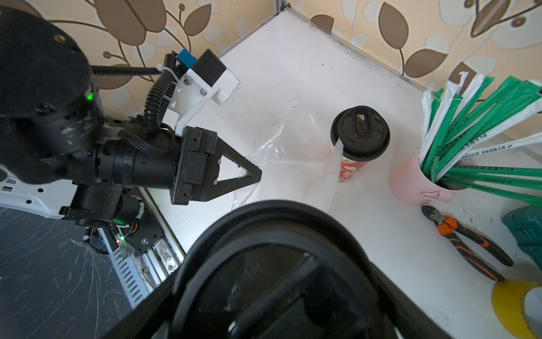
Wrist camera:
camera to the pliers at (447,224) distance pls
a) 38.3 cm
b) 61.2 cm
a
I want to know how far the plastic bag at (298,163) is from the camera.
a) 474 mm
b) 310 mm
a
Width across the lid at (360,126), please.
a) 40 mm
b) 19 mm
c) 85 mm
c
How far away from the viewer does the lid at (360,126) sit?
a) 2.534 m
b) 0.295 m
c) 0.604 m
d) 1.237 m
b
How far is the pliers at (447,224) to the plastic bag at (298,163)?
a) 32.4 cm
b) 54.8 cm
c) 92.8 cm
a
